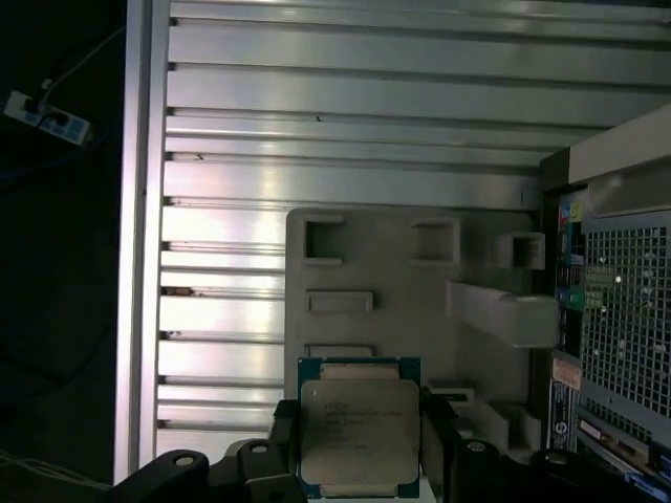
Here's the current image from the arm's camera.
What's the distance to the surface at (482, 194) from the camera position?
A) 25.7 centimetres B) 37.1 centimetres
B
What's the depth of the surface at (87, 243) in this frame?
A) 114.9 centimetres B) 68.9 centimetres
A
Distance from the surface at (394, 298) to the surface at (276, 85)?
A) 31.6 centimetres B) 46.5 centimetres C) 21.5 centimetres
C
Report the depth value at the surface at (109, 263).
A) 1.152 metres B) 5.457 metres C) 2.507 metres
A
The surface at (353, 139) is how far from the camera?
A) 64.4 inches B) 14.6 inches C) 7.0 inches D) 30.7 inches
B
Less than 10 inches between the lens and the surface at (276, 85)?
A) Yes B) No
B
